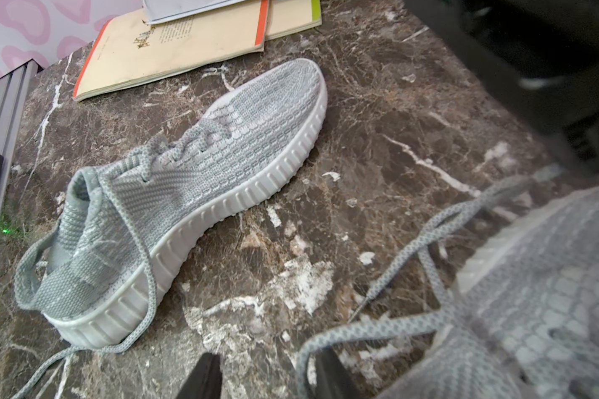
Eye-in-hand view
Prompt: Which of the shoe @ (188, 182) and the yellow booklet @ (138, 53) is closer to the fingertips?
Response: shoe

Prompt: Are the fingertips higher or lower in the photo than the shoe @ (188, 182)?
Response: lower

